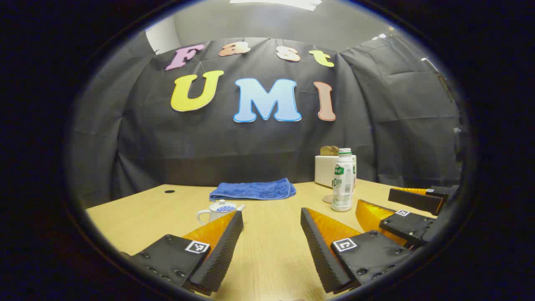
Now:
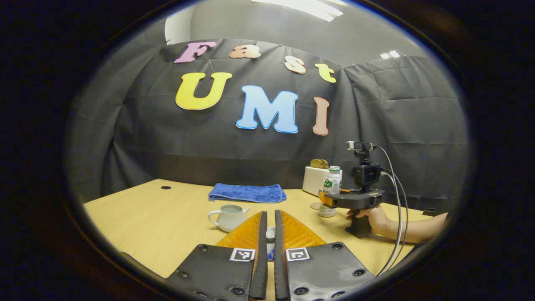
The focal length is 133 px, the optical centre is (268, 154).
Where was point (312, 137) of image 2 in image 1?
[319, 123]
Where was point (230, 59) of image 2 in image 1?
[221, 58]
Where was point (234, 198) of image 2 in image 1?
[236, 196]
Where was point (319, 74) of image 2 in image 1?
[315, 60]
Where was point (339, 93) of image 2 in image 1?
[339, 76]
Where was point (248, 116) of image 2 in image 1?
[246, 109]
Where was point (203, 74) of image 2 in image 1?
[195, 75]
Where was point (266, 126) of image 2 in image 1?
[265, 117]
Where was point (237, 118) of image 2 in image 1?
[234, 112]
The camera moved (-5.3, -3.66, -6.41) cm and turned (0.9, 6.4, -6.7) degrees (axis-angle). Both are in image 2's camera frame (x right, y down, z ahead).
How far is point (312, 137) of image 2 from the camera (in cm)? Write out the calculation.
Same point in image 1: (319, 123)
Lens distortion: too large to triangulate
Depth ≈ 84.9 cm
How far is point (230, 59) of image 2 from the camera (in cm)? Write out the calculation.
Same point in image 1: (221, 58)
Lens distortion: too large to triangulate
Depth ≈ 74.5 cm
